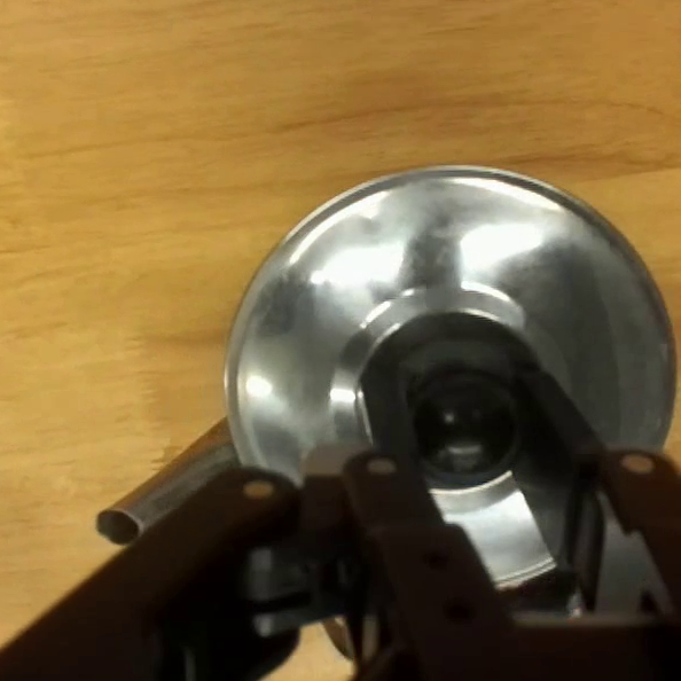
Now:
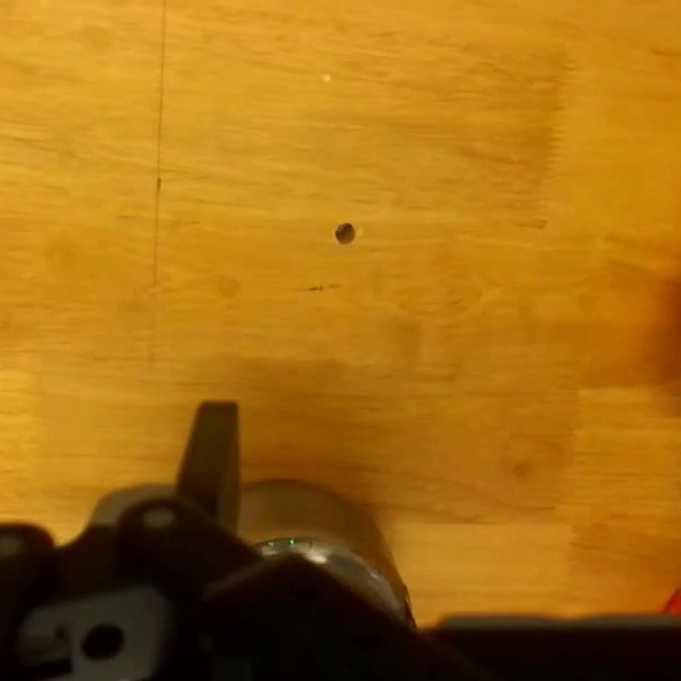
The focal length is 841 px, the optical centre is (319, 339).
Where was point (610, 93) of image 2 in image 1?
out of view
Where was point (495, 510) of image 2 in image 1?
out of view
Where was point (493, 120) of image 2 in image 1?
out of view
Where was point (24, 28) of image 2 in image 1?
out of view
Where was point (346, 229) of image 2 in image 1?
out of view
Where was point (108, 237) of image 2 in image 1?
out of view
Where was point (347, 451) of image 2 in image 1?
[451, 77]
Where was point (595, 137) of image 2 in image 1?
out of view
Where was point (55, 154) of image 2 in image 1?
out of view
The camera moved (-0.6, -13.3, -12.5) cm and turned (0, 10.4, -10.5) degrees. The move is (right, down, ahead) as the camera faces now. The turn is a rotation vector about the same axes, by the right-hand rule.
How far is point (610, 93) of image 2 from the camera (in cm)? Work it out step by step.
Match in image 1: out of view, so can't triangulate
Estimated depth ≈ 35.3 cm
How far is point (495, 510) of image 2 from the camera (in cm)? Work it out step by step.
Match in image 1: out of view, so can't triangulate
Estimated depth ≈ 42.5 cm
